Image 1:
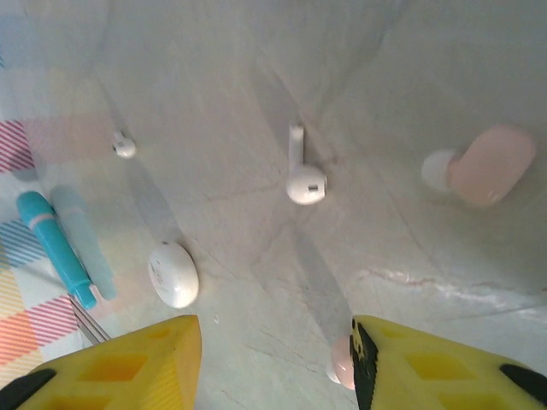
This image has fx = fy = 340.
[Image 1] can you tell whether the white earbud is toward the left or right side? Left
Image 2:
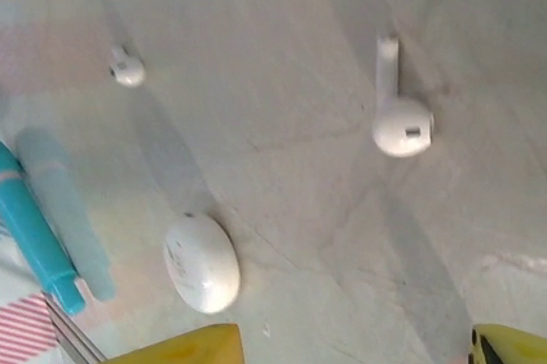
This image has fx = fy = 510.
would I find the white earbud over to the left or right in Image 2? Left
